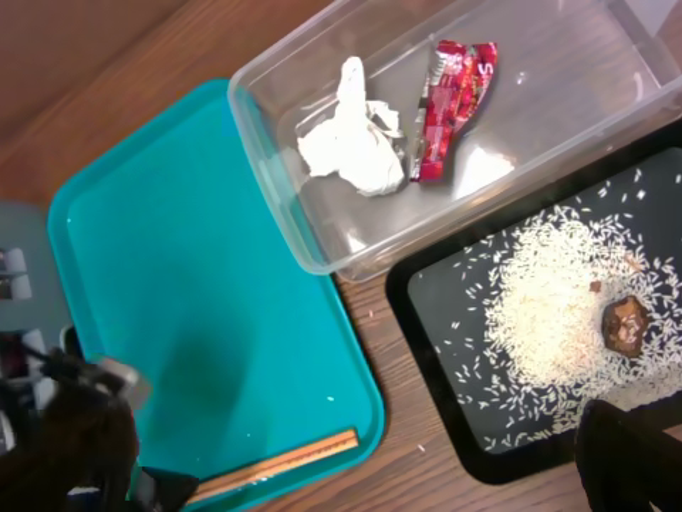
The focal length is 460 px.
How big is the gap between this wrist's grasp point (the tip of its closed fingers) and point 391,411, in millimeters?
336

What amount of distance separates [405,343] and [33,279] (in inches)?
16.31

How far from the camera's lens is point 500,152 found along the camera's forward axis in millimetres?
390

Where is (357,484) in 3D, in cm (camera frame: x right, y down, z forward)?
(1.5, 20.7, 41.8)

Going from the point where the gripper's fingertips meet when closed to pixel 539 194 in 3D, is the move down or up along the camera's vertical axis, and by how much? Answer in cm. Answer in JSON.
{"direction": "up", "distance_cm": 8.5}

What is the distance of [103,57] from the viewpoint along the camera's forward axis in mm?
564

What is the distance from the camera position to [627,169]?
1.163 feet

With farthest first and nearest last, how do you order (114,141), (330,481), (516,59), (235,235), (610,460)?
(114,141), (235,235), (330,481), (516,59), (610,460)

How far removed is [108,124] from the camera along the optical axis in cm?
56.1

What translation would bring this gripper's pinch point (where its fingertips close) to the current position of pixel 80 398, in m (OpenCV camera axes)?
(-0.180, 0.063, 0.224)

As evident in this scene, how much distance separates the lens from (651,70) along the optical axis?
349mm

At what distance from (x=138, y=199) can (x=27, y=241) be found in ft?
0.437

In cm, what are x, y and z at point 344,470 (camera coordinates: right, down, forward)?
(0.4, 19.6, 42.3)

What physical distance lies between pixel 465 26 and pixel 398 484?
411 mm

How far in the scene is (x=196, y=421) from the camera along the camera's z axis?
0.480 meters

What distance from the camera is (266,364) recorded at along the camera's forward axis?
0.457 meters

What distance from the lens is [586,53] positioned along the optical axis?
37.0 centimetres

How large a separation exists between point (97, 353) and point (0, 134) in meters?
0.335

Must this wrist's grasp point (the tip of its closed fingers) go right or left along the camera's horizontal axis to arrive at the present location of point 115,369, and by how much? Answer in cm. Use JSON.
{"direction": "left", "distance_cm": 16.2}

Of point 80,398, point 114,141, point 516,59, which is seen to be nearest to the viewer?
point 80,398

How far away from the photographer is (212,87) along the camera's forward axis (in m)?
0.493

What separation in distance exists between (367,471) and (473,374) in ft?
0.435

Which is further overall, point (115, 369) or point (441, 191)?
point (441, 191)

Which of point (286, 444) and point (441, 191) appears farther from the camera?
point (286, 444)

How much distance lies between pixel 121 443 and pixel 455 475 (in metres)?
0.360

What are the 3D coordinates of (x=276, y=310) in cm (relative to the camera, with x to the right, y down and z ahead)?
(-6.3, 5.4, 45.8)

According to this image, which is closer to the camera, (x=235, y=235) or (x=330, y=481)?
(x=330, y=481)
